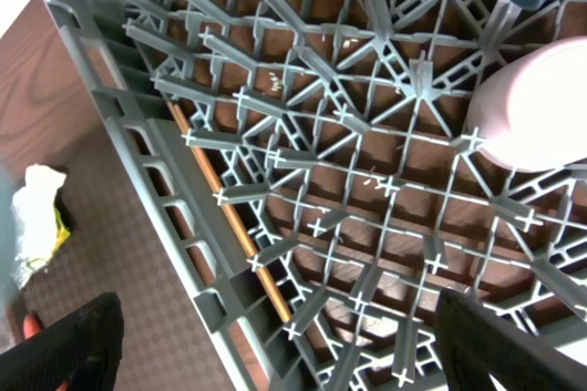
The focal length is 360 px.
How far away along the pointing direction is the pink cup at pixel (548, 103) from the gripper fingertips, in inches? 4.2 inches
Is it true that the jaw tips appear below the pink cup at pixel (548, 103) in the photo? Yes
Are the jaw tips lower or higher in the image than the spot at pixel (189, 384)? Higher
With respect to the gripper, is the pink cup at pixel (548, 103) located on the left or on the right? Right
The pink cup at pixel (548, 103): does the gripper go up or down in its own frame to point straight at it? Up
